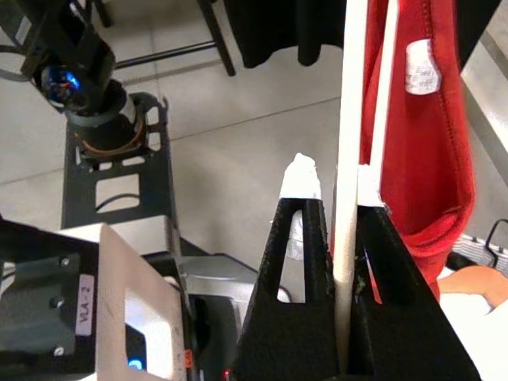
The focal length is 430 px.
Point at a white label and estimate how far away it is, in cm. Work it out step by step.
Position in the image: (85, 279)
Edge pixels: (83, 335), (87, 274)
Apparent size = sqrt((87 - 83)**2 + (335 - 274)**2) = 61 px
Physical size ~ 4.2 cm
Depth = focal length * physical size / apparent size = 430 * 4.2 / 61 = 29.6 cm
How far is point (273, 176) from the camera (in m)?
1.179
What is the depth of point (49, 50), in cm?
50.1
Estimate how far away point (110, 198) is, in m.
0.609
